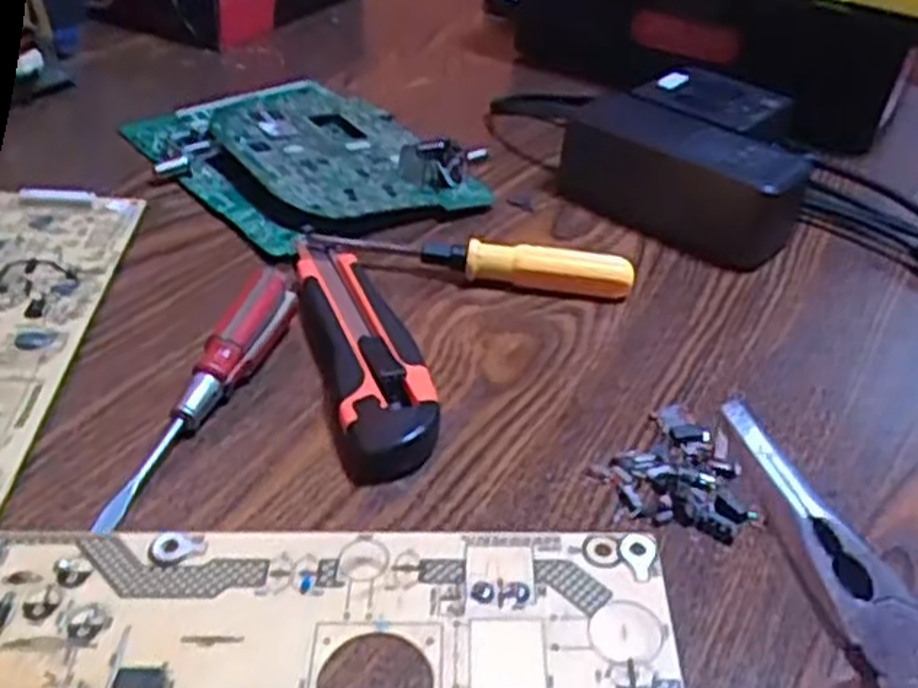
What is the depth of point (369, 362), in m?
0.40
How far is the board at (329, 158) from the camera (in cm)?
54.1
